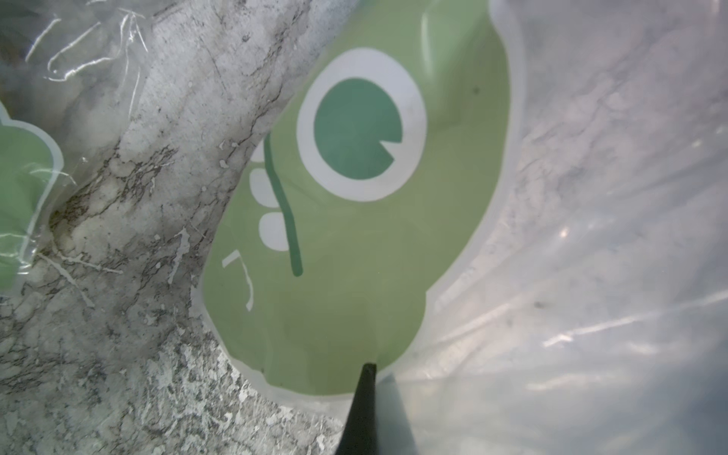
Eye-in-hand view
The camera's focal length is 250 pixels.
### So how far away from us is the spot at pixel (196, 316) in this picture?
around 21.9 centimeters

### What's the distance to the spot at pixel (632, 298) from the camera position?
around 19.8 centimeters

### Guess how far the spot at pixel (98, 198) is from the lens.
around 22.5 centimeters

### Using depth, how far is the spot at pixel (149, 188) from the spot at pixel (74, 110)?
around 9.5 centimeters

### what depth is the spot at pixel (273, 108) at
around 21.6 centimeters

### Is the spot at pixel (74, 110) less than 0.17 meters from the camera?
no

